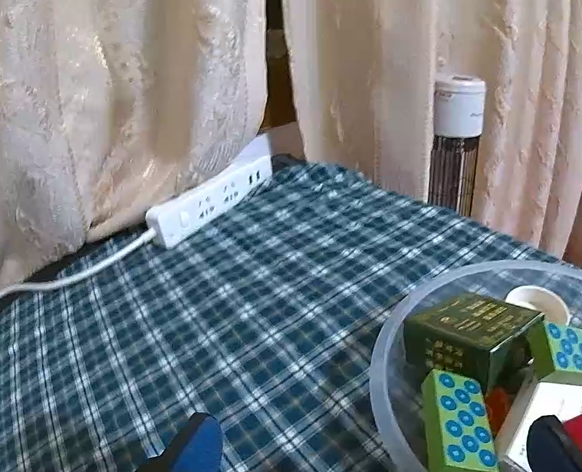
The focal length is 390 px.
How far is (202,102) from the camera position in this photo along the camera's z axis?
39.0cm

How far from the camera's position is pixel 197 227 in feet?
1.490

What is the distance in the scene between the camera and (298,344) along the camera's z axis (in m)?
0.269

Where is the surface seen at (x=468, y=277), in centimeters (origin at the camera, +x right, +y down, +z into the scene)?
(12.7, 2.8, 26.0)

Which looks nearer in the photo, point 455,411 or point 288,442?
point 455,411

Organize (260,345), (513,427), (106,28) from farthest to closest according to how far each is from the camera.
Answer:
(106,28)
(260,345)
(513,427)

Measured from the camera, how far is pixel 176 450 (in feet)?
0.268

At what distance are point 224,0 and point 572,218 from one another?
55.71 inches

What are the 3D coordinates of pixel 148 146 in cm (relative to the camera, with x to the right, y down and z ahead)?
(-18.6, -11.9, 47.6)

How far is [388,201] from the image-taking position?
441 millimetres

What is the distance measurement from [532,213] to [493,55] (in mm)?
646

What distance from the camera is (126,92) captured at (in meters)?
0.442

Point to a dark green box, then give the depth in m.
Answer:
(466, 332), 0.192 m

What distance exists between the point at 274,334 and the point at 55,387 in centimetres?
20.1

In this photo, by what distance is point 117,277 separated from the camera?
0.400 m

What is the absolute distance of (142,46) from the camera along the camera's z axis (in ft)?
1.407

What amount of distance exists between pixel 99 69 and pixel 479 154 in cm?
78.8

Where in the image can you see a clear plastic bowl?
[390, 433]

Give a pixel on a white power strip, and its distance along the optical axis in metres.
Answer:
[207,206], 0.458 metres

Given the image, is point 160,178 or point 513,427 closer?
point 513,427
